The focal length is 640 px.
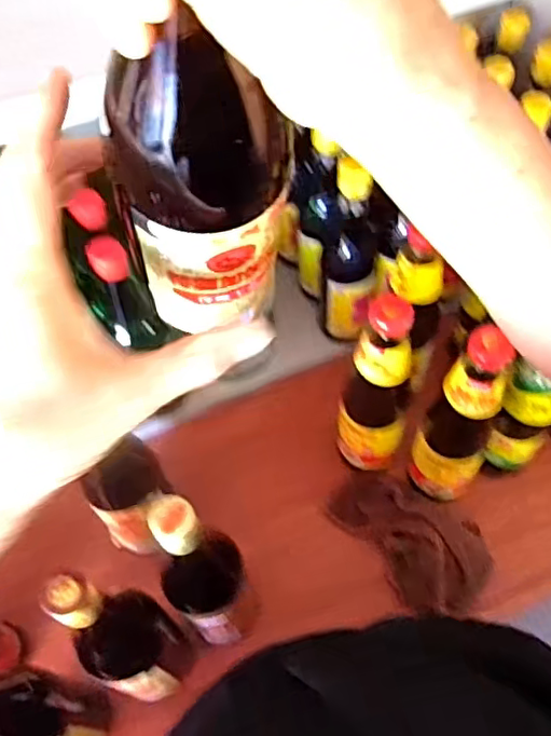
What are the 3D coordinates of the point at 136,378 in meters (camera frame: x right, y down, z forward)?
(-0.051, 0.004, 0.238)

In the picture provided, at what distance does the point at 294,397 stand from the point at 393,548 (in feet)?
0.698

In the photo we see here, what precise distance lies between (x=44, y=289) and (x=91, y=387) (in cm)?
3.8

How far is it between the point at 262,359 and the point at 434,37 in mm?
590

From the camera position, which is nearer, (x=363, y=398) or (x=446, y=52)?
(x=446, y=52)

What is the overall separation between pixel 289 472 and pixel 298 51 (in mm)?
639

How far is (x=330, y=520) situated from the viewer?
0.729 m

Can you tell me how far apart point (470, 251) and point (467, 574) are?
1.620ft

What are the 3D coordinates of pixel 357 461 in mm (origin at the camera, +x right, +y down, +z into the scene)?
(96, 109, 726)

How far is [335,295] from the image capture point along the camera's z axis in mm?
736

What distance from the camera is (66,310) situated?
234 millimetres

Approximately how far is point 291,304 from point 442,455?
1.146 ft

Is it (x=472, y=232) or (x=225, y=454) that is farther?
(x=225, y=454)

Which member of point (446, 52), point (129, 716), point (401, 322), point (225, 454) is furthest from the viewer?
point (225, 454)

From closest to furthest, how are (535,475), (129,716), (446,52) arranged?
(446,52) → (129,716) → (535,475)

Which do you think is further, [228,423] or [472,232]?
[228,423]

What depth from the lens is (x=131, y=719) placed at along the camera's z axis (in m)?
0.626

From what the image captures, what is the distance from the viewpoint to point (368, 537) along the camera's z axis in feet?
2.287

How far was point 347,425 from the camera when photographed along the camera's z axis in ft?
2.187

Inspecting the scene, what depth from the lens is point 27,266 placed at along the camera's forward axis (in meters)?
0.227

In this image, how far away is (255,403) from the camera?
79.1 centimetres

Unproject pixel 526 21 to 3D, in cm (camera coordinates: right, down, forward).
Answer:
(29.3, -40.0, 73.4)

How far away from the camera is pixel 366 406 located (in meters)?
0.638
